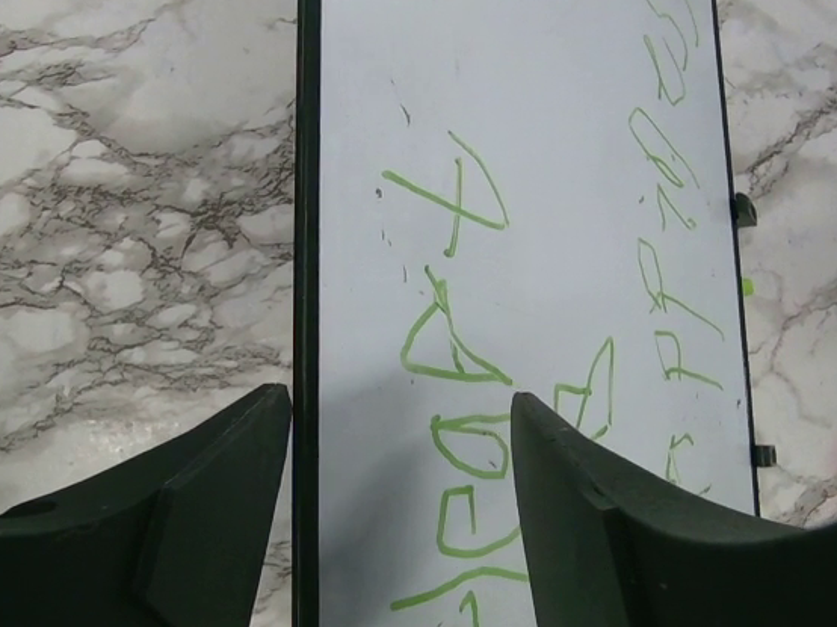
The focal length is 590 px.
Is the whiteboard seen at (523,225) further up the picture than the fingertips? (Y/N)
Y.
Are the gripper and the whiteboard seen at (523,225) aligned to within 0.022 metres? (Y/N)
N
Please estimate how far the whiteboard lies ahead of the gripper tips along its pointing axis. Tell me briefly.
It's 0.096 metres.
